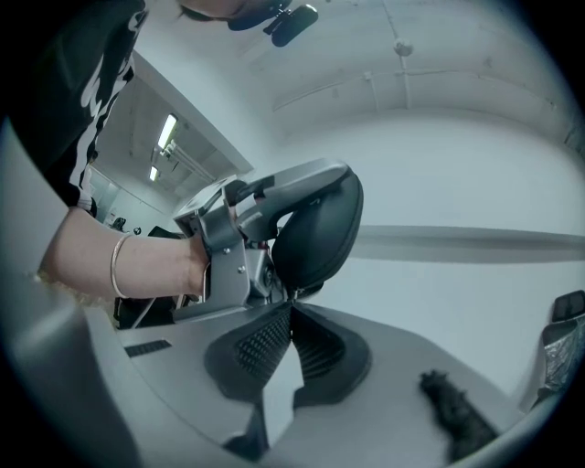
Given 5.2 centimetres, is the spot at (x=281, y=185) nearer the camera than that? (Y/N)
N
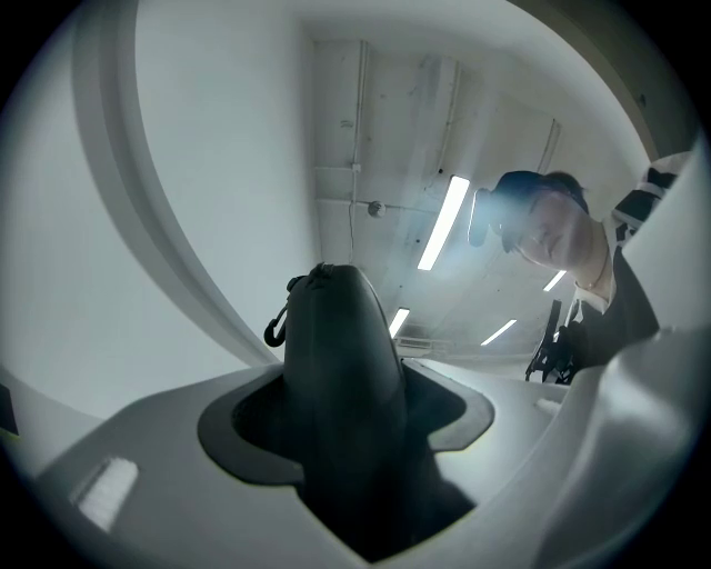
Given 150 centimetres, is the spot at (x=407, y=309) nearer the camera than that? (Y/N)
N
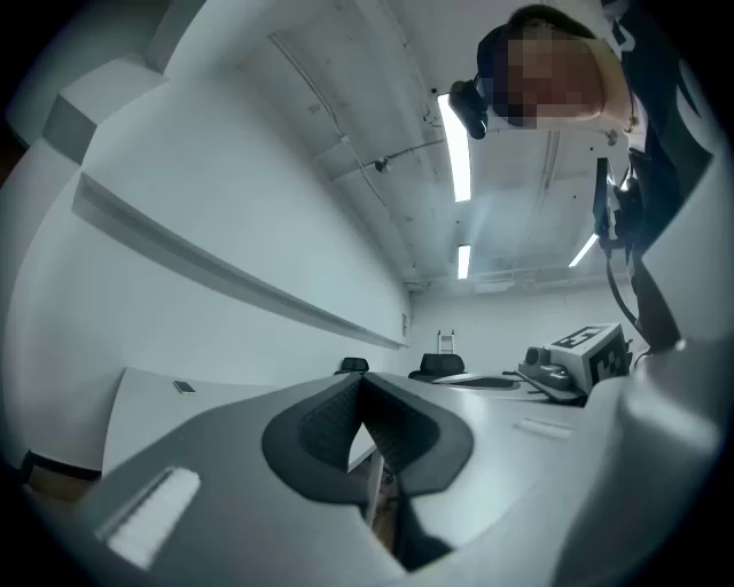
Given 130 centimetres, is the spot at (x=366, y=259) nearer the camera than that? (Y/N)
N
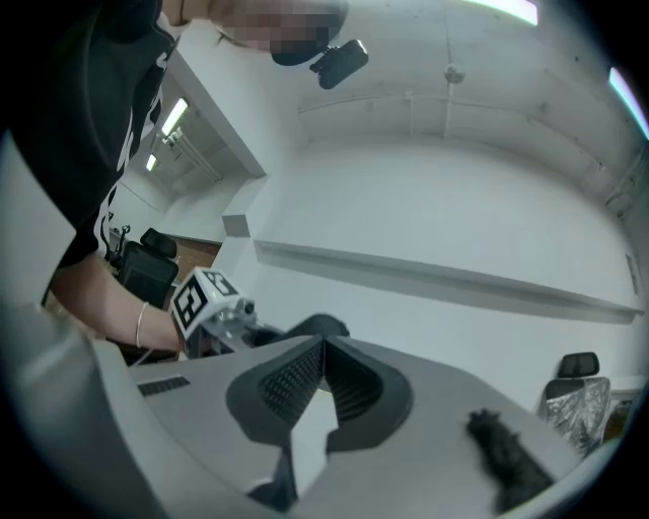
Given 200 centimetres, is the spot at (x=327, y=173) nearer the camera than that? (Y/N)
Y
